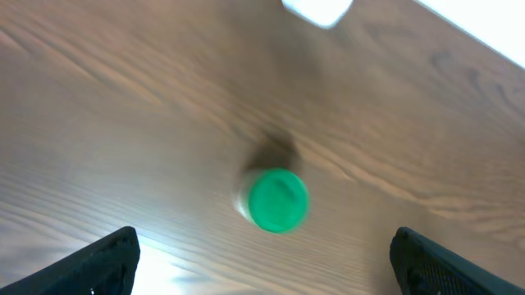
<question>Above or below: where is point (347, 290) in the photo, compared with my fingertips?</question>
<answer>Below</answer>
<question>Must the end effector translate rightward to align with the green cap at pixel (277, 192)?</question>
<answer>Yes</answer>
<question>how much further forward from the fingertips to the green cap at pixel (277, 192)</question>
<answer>16.1 cm</answer>
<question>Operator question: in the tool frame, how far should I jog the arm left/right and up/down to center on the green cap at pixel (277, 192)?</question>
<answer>Right by 1.4 cm, then down by 9.4 cm</answer>
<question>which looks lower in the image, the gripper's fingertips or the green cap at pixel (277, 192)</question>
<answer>The gripper's fingertips</answer>
